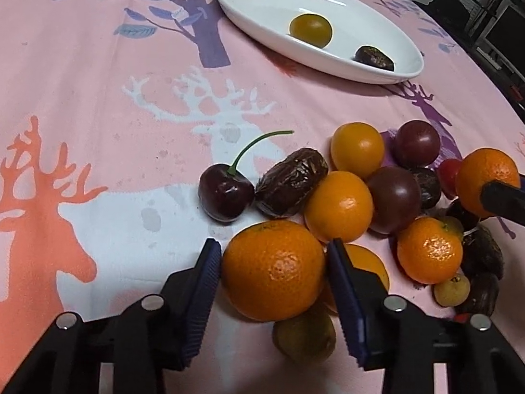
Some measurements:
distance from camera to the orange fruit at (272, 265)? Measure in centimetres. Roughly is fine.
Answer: Around 10 centimetres.
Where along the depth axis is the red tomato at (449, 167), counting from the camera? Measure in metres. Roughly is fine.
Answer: Around 0.21 metres.
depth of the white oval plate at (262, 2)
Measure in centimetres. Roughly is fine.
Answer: Around 32 centimetres.
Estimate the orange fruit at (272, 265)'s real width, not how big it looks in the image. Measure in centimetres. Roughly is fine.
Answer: Around 4 centimetres.
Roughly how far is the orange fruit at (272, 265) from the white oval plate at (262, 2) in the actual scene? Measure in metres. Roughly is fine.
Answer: Around 0.33 metres.
